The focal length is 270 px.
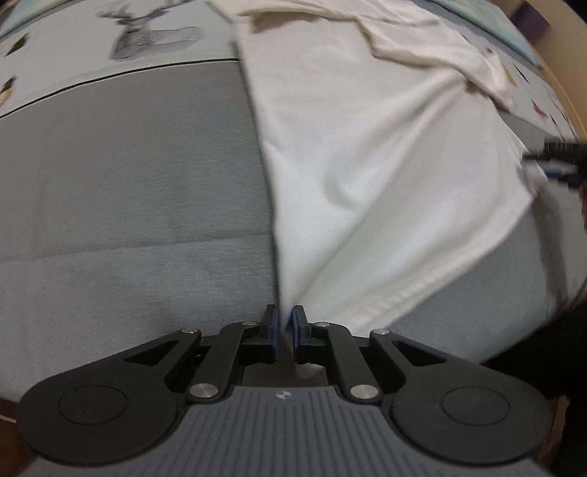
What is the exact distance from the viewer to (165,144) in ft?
0.667

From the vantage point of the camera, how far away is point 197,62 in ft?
0.760

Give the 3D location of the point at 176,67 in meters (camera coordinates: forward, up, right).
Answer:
(0.226, 0.189, -0.116)

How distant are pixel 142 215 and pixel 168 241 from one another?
30 mm

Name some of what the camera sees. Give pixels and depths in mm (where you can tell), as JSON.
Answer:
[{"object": "grey bed cover", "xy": [128, 183], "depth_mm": 190}, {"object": "white garment", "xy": [367, 146]}]

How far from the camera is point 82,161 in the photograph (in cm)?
18.7

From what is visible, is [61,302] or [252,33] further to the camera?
[252,33]

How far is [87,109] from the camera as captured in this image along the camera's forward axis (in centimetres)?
19.9

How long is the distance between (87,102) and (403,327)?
365 mm

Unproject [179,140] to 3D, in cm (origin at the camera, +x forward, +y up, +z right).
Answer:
(20.6, 9.0, -9.0)

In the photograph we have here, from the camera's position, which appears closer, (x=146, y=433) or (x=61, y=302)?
(x=146, y=433)

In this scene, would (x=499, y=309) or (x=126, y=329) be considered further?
(x=499, y=309)

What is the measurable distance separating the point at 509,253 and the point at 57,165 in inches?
18.91

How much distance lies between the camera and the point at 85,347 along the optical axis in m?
0.154

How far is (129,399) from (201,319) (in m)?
0.126

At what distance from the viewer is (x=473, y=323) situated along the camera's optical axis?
209mm

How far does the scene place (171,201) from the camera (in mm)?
193

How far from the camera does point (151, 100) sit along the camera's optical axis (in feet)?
0.695
